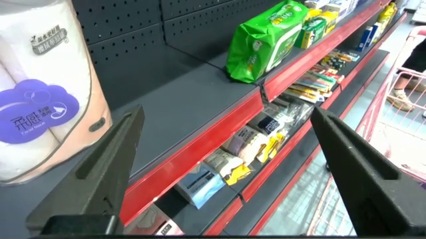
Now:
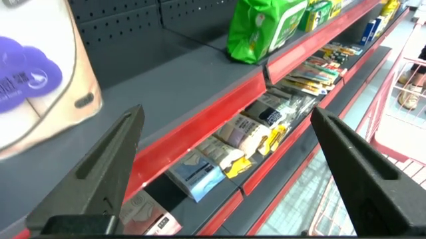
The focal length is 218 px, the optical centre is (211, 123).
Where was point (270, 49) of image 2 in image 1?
[267, 69]
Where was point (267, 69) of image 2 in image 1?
[265, 88]
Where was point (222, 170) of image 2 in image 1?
[222, 177]
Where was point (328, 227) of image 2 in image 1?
[325, 230]
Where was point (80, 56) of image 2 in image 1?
[95, 87]
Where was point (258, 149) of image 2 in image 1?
[257, 157]
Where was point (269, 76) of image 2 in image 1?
[266, 94]
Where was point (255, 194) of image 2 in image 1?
[254, 199]
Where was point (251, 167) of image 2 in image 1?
[250, 174]
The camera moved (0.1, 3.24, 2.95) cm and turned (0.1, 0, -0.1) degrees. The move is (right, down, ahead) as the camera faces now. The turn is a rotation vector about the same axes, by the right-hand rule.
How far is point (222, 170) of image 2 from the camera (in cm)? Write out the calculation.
In image 1: (222, 177)
Lens distortion: small
Without the rotation = (222, 177) rotated by (-0.1, 0, 0.1) degrees = (222, 177)
Disparity in y = 177 − 170 = 7 px, too small to triangulate
Depth by eye ≈ 71.1 cm
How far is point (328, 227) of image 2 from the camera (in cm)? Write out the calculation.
In image 1: (325, 230)
Lens distortion: small
Without the rotation = (325, 230) rotated by (-0.1, 0, 0.1) degrees = (325, 231)
Disparity in y = 231 − 227 = 4 px, too small to triangulate
Depth by eye ≈ 108.7 cm
